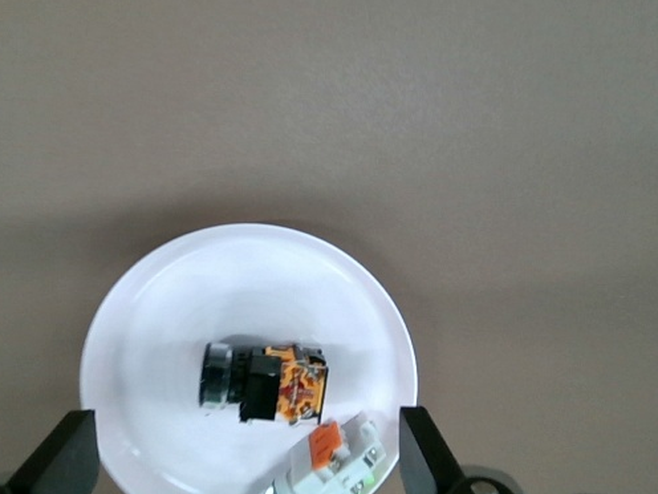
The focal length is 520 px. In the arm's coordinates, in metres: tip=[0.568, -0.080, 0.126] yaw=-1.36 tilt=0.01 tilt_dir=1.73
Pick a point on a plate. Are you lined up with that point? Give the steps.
Plate: at (262, 284)
Spot straight below the gripper: (263, 307)
Error right in the image ≈ 0.000 m
Error up in the image ≈ 0.013 m
Image right, in the arm's axes = (cos(yaw), sin(yaw)) = (cos(-1.36), sin(-1.36)) = (0.209, -0.978)
Image up, in the arm's axes = (-sin(yaw), cos(yaw)) = (0.978, 0.209)
Move = error right * image right + error up * image up = 0.000 * (0.209, -0.978) + 0.013 * (0.978, 0.209) = (0.013, 0.003) m
Target = tip + move = (0.568, -0.080) + (0.013, 0.003) = (0.581, -0.077) m
Length of the move = sqrt(0.013^2 + 0.003^2) = 0.013 m
Lined up (within 0.02 m)? 0.013 < 0.02, so yes
